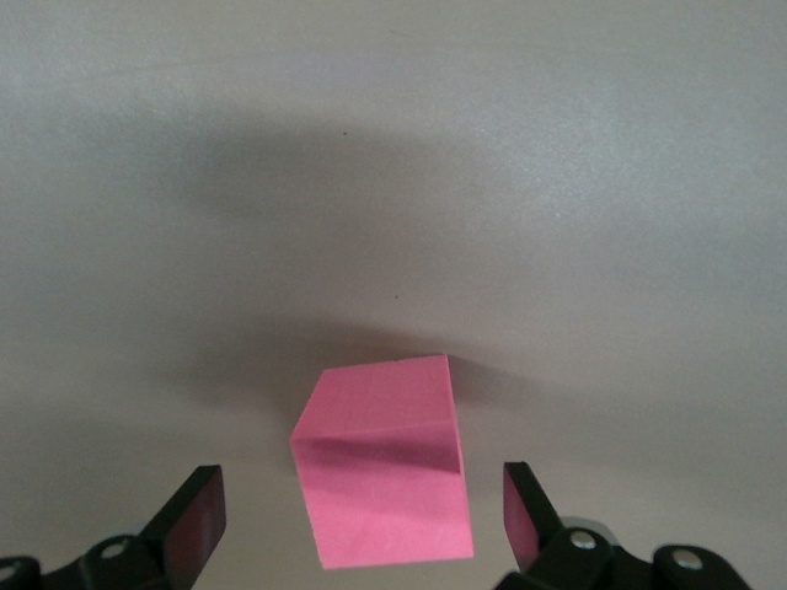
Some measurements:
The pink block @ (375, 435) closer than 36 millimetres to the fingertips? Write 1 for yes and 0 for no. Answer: 1
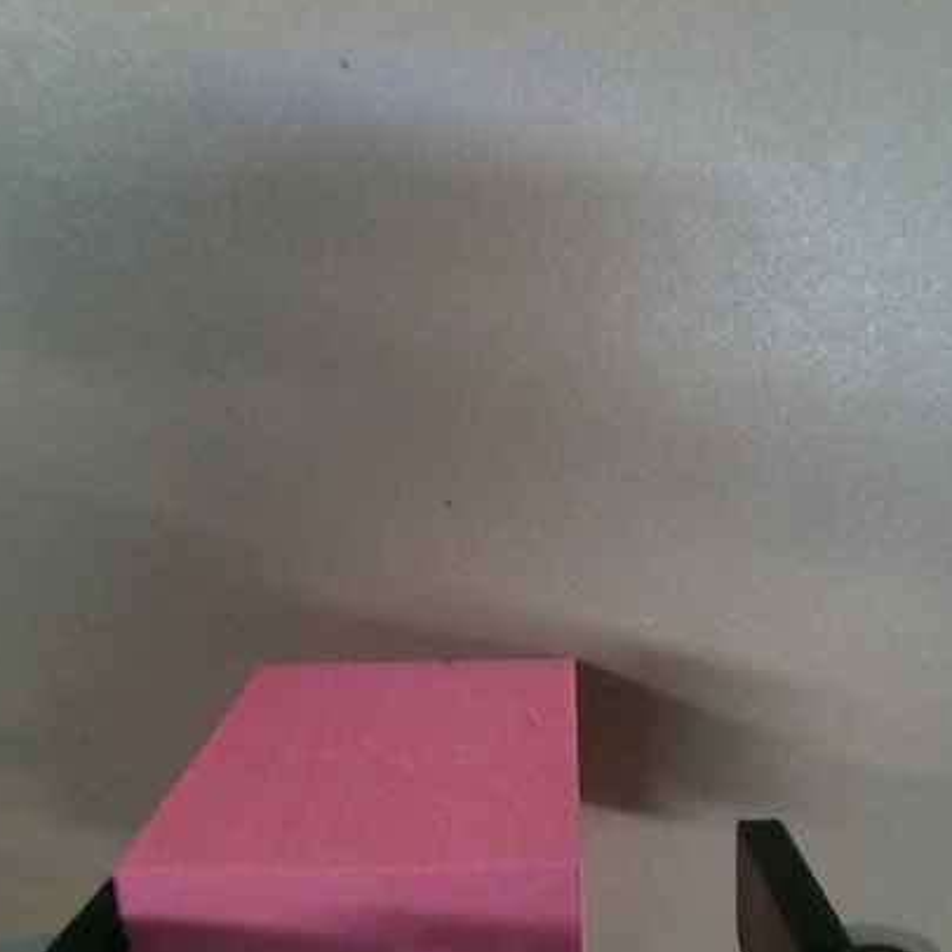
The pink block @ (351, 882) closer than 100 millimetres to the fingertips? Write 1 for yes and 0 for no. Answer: 1
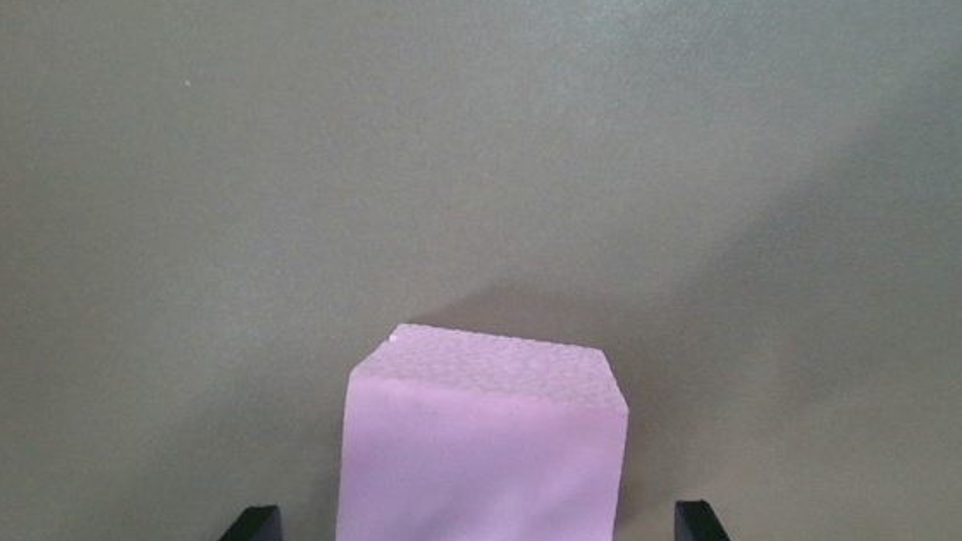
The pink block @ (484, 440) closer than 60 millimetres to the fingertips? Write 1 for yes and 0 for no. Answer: 1
